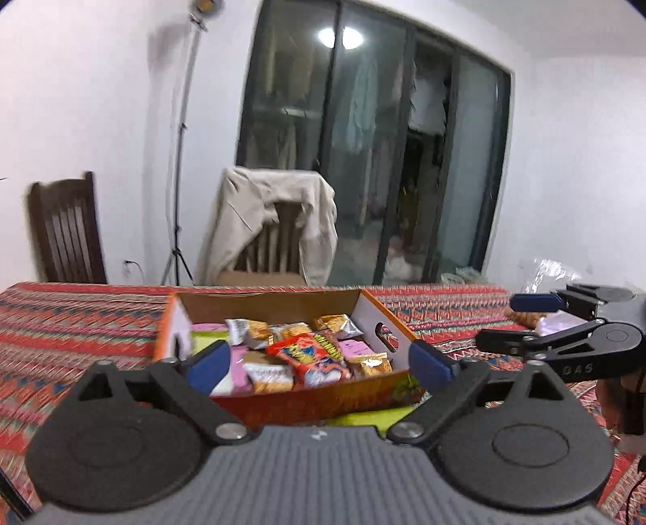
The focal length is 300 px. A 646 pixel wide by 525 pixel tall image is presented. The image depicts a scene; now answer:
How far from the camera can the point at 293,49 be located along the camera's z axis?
170.5 cm

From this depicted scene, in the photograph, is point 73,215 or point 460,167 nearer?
point 73,215

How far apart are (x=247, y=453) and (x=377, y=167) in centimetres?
259.1

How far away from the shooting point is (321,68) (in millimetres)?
1805

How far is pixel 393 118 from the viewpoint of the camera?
7.186ft

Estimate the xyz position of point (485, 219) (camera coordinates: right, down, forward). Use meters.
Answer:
(1.545, -0.470, 2.498)

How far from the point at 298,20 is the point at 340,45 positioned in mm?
364

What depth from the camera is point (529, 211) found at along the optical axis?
2363 millimetres

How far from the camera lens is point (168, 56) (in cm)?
132.7

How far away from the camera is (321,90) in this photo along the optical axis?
1.877 meters

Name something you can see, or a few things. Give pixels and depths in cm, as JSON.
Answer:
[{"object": "red packet", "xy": [311, 356], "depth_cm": 40.0}, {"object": "beige jacket", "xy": [244, 207], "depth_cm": 120.5}, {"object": "dark wooden chair", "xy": [66, 234], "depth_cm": 68.0}]

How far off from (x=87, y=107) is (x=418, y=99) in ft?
9.270

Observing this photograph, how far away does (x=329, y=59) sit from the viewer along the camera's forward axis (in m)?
1.785

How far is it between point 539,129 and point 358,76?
1.864m

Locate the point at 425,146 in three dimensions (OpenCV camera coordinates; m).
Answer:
(1.081, -1.259, 2.794)

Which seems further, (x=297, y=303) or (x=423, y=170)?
(x=423, y=170)

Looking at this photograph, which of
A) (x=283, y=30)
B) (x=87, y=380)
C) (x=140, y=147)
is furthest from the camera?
(x=283, y=30)

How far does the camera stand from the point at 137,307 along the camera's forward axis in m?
0.490
